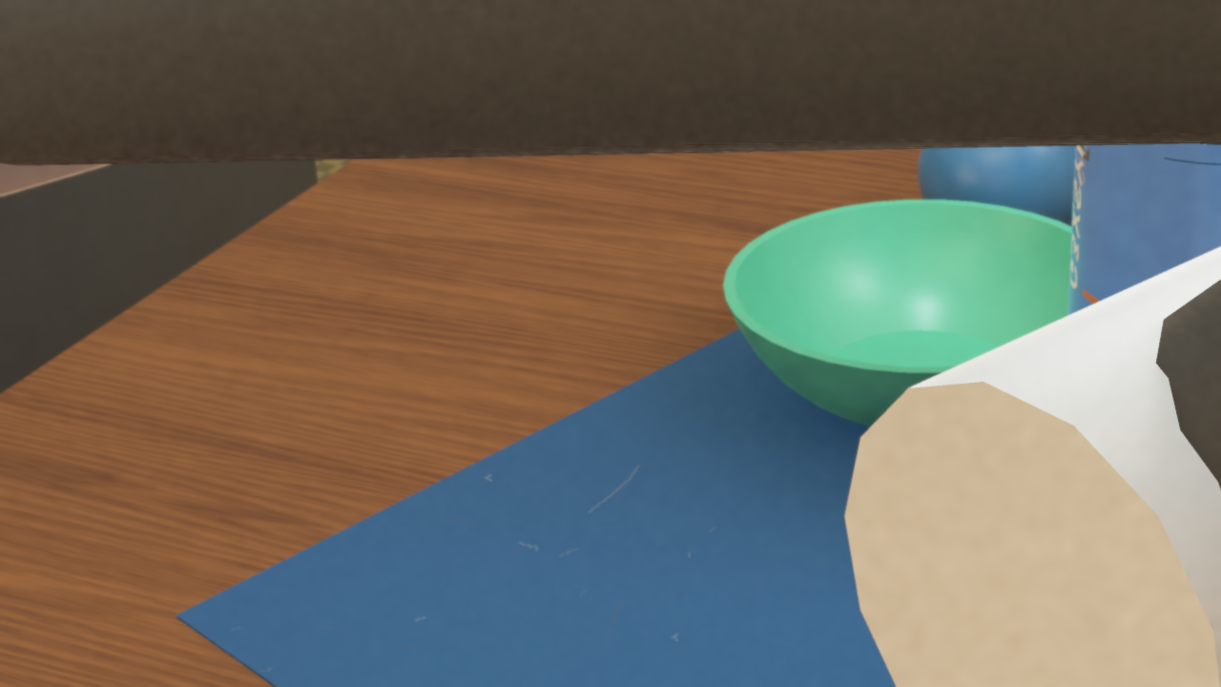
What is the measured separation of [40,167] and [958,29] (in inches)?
8.67

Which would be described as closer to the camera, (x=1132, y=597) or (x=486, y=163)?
(x=1132, y=597)

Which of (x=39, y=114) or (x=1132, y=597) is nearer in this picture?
(x=1132, y=597)

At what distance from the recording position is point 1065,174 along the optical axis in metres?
0.597

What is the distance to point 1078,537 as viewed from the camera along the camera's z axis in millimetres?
236

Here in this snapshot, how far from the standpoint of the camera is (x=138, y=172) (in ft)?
3.213

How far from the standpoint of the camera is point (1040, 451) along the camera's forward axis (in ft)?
0.776

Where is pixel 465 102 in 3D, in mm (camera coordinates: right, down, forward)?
(-19, -31, 258)

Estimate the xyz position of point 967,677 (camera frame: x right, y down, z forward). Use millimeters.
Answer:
(46, 43, 262)

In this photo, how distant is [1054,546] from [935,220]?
0.357 meters

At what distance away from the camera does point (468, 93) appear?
10.12 inches

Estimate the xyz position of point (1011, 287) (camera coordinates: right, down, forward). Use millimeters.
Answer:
(115, -16, 578)

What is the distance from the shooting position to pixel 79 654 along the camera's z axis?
1.555ft

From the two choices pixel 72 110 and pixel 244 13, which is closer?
pixel 244 13

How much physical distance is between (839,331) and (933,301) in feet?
0.098

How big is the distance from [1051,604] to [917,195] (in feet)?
1.471

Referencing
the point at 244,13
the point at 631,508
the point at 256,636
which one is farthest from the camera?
the point at 631,508

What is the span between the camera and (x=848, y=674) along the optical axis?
0.447 m

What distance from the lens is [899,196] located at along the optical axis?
682 mm

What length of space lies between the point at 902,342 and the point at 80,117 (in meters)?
0.310

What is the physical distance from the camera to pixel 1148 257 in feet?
1.388

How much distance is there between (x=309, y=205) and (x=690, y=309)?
0.163 meters

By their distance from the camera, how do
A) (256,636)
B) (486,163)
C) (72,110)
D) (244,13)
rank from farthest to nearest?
(486,163) > (256,636) > (72,110) > (244,13)
